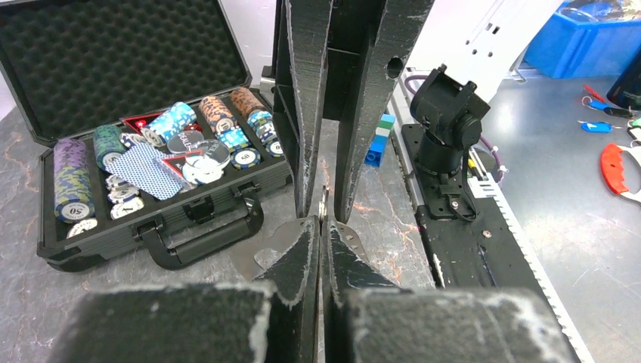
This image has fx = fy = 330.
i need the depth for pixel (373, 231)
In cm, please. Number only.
43.1
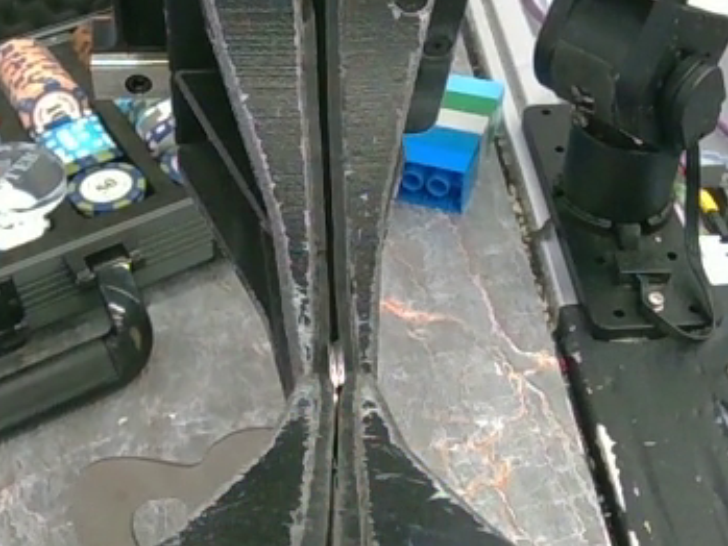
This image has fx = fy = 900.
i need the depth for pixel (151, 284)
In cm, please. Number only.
47.3
